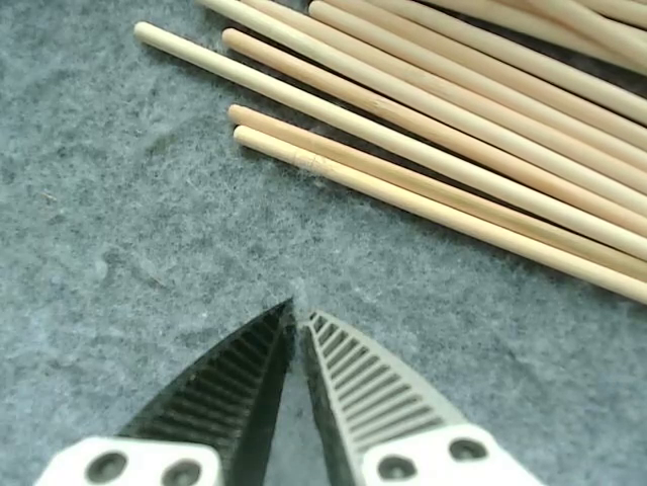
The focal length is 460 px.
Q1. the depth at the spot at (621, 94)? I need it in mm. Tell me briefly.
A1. Estimated at 130 millimeters.

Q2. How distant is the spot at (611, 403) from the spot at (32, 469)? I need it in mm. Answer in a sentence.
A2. They're about 172 millimeters apart.

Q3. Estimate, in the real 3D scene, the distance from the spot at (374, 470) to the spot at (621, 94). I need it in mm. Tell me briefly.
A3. About 127 millimeters.

